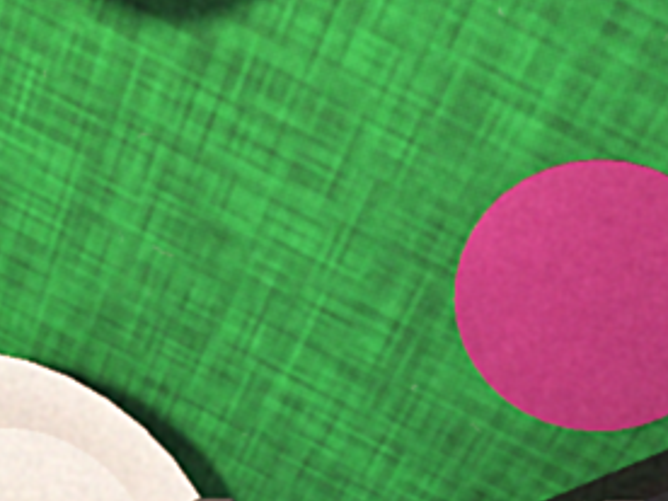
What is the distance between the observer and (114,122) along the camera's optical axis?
271mm

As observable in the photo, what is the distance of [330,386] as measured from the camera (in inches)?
10.83

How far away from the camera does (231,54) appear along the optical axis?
255 mm

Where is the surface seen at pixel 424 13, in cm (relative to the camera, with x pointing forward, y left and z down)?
(23.6, -2.7, -6.8)

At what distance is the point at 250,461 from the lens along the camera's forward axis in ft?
0.955

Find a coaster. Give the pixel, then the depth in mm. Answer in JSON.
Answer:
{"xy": [599, 294], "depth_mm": 238}

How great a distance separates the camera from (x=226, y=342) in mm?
281

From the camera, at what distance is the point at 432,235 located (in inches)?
9.92

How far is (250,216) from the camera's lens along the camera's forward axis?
10.51 inches

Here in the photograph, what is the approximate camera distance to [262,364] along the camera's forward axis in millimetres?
280
